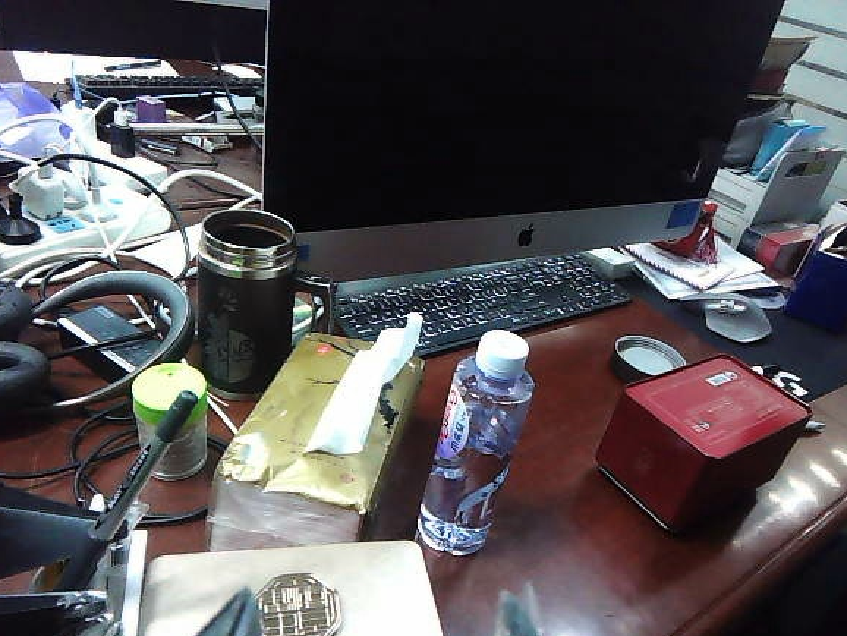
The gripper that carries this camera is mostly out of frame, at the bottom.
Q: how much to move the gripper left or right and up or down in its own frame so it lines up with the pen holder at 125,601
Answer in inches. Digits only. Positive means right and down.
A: (-5.7, 7.5)
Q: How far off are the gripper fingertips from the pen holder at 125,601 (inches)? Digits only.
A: 11.1
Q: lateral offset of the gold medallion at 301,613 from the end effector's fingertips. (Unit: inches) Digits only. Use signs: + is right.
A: -2.5
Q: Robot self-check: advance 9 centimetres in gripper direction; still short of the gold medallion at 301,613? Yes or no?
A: Yes
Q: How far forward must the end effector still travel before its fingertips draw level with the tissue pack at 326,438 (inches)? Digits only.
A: 11.0
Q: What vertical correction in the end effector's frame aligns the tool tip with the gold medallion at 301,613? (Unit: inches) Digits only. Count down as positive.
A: 8.3
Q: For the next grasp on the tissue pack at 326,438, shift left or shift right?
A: left
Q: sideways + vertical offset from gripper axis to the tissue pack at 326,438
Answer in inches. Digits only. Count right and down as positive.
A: (-2.7, 7.8)
